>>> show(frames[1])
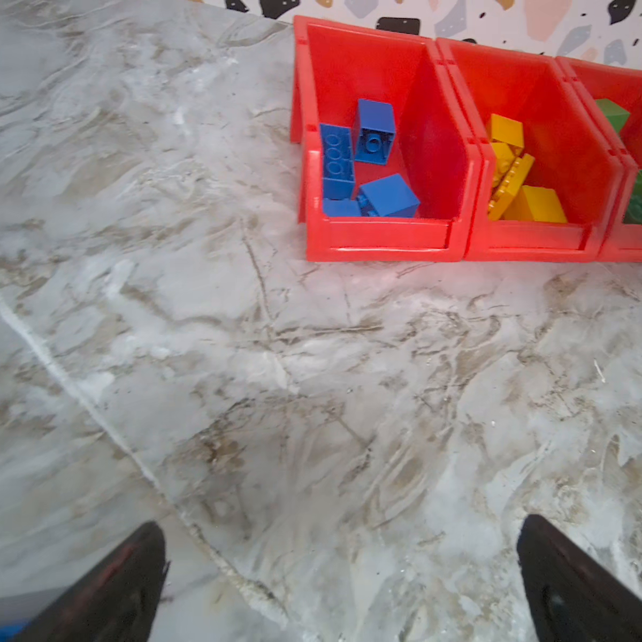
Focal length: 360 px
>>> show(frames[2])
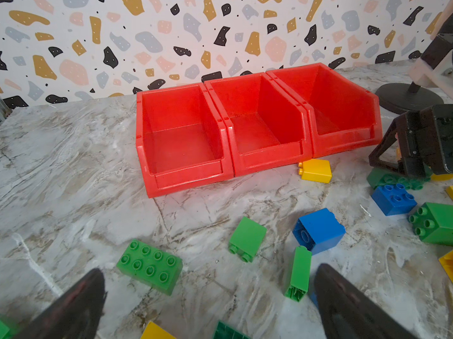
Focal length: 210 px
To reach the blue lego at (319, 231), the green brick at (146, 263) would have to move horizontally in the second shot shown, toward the right.
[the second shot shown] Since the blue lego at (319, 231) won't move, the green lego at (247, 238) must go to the right in the image to meet it.
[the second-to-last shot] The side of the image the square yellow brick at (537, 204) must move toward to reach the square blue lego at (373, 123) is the left.
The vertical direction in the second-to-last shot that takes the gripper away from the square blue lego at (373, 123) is down.
